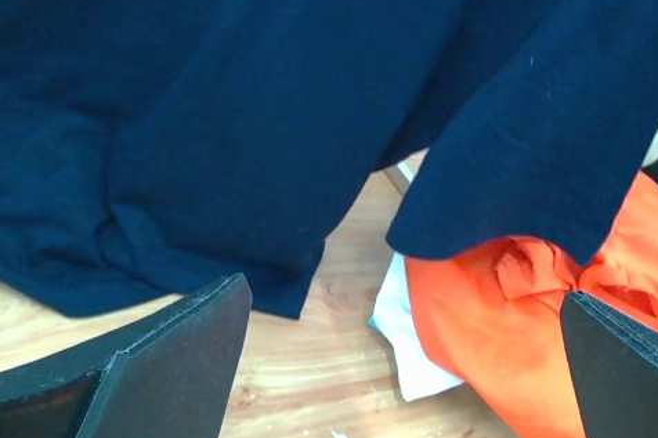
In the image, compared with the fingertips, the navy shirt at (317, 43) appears higher.
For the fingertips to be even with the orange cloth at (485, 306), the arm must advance 152 millimeters.
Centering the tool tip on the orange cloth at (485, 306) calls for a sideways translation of 61 millimeters to the right.
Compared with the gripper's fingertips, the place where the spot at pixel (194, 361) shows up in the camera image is lower.
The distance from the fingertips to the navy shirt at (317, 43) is 218 millimeters.
